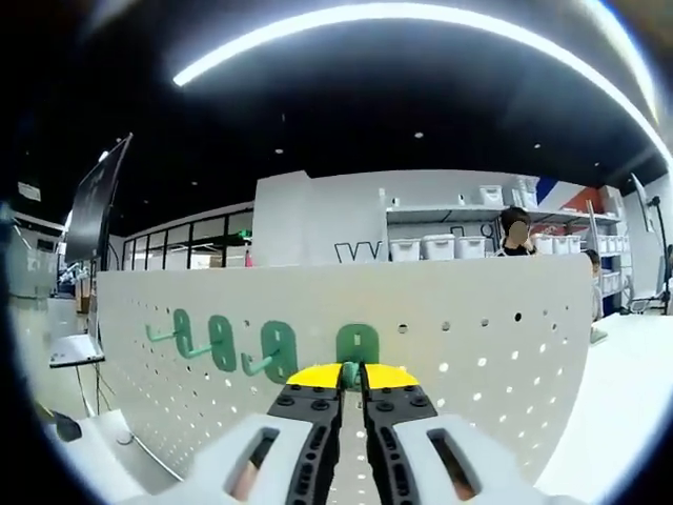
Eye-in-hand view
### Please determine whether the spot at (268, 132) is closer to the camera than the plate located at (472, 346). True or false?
False

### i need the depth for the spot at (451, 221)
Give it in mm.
Depth: 2401mm.

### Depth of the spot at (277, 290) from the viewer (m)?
Depth: 0.14m.

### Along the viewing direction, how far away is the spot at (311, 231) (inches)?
The spot at (311, 231) sits about 109in away.

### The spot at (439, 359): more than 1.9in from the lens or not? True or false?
True

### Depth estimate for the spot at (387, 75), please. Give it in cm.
139cm.

